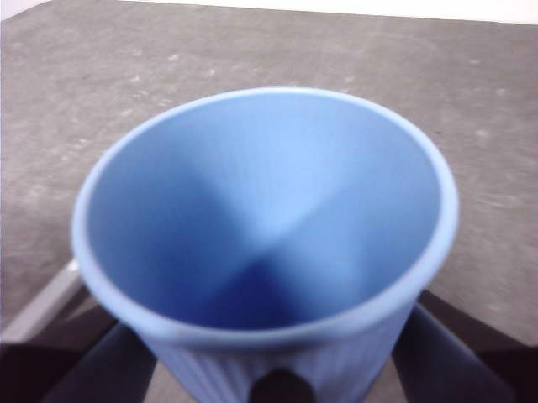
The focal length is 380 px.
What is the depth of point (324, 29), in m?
0.57
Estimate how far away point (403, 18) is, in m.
0.57
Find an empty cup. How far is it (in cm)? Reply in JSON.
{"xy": [264, 218], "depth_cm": 12.9}
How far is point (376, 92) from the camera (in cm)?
43.4
